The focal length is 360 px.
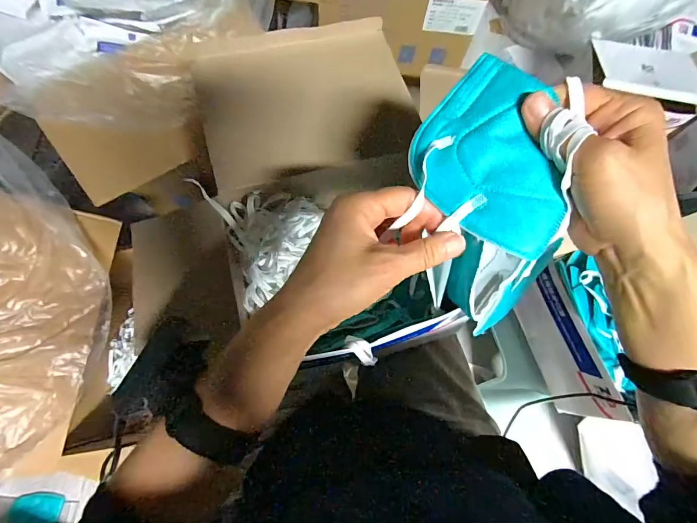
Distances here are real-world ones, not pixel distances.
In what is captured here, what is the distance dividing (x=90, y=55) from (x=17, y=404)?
516 millimetres

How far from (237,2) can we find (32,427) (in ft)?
2.28

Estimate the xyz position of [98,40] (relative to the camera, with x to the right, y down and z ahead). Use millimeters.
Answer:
(-382, -337, 553)

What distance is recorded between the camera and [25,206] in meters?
0.52

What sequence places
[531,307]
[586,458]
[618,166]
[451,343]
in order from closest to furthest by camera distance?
[618,166] → [451,343] → [531,307] → [586,458]

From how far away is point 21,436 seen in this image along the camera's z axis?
0.48 m

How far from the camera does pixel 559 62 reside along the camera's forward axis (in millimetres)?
1070

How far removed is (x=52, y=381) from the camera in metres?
0.51

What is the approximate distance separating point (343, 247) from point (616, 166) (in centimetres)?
16.5

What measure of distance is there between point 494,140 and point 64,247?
0.60 m

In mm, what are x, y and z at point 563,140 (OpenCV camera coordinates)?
(130, -73, 220)

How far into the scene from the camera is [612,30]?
0.91 m

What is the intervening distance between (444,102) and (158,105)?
0.55m

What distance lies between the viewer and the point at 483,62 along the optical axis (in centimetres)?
25.1

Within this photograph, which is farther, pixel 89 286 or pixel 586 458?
pixel 586 458

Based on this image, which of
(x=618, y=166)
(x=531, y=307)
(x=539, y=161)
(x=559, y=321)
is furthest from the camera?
(x=531, y=307)

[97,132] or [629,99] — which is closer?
[629,99]

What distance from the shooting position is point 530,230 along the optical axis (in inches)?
9.30

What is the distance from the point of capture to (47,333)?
51.7cm

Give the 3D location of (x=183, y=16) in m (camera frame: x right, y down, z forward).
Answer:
(-0.257, -0.381, 0.563)

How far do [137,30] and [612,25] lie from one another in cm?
106.3

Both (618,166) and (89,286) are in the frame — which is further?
(89,286)

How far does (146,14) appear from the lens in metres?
0.54
